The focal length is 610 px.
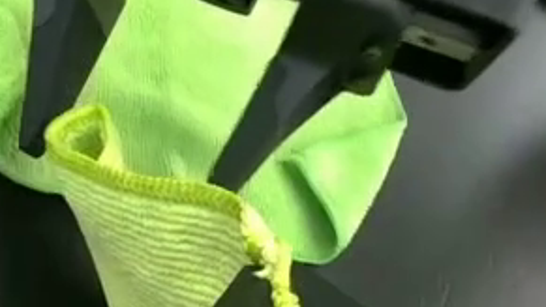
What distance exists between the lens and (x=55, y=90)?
0.638 feet

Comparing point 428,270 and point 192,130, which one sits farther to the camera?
point 428,270

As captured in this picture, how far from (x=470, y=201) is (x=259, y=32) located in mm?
160

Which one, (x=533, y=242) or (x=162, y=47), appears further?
(x=533, y=242)

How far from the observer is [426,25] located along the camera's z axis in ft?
0.59

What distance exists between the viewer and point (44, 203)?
226 mm

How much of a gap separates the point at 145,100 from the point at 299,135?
0.08 meters

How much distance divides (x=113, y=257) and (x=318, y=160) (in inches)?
6.08

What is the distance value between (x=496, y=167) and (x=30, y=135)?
308 mm

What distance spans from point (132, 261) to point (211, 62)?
0.18 m

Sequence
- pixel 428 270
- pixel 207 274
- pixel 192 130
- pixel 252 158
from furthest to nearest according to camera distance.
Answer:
pixel 428 270, pixel 192 130, pixel 252 158, pixel 207 274

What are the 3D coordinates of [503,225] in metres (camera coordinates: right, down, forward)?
(0.137, 0.044, 0.375)

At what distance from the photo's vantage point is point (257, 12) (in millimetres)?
338

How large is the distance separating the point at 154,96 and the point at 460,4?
14.1 cm

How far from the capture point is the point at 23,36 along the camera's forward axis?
24.3cm

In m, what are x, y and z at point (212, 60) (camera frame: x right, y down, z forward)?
(-0.031, -0.046, 0.304)

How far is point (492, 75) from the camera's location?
468mm

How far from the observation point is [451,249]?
33.9 centimetres

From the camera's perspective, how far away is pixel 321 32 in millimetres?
181

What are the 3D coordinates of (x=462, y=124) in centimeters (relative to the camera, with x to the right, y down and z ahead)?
(12.3, -1.8, 41.3)

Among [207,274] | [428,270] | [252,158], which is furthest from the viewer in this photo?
[428,270]

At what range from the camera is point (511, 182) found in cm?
40.5

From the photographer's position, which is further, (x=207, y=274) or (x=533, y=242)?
(x=533, y=242)
